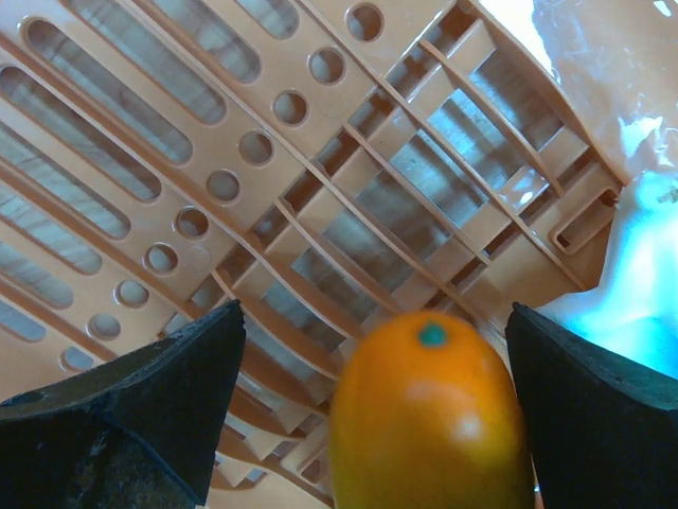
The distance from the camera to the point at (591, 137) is 14.0 cm.
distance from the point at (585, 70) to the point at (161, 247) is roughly 14.6 cm
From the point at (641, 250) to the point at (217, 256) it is 12.5 cm.
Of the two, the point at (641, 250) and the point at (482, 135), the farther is the point at (482, 135).
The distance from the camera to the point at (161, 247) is 15.2 cm.
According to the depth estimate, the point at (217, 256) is 15.0 cm from the camera.
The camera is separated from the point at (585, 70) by 13.7 cm.
